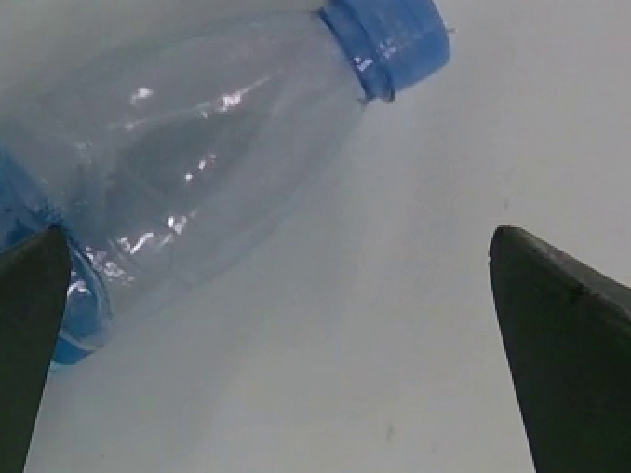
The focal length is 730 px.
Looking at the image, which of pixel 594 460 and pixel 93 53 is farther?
pixel 93 53

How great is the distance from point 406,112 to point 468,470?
0.112 m

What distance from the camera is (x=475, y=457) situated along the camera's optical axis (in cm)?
23.5

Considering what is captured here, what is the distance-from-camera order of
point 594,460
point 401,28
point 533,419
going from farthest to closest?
1. point 401,28
2. point 533,419
3. point 594,460

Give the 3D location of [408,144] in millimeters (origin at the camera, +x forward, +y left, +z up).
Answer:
(223, -28, 28)

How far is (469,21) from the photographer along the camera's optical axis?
220 mm

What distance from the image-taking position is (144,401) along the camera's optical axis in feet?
0.732

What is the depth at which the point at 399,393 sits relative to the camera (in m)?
0.230

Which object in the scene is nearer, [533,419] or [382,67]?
[533,419]

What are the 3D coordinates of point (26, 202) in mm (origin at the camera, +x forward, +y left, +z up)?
(164, 66, 8)

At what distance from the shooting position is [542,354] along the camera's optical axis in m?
0.122

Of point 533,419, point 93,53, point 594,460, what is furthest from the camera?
point 93,53

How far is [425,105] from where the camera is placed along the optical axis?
0.728 feet

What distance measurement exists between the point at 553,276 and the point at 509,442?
0.135m

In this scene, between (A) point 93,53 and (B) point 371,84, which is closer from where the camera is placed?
(B) point 371,84

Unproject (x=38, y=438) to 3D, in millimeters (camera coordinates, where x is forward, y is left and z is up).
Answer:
(221, 83, -60)

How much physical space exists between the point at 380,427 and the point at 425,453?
0.054ft

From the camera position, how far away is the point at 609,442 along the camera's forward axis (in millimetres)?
97

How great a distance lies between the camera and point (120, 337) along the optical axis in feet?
0.723

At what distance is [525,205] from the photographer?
22.8cm

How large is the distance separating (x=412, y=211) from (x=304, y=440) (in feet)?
0.254

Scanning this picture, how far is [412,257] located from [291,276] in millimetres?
38

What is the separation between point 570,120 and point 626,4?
41 millimetres
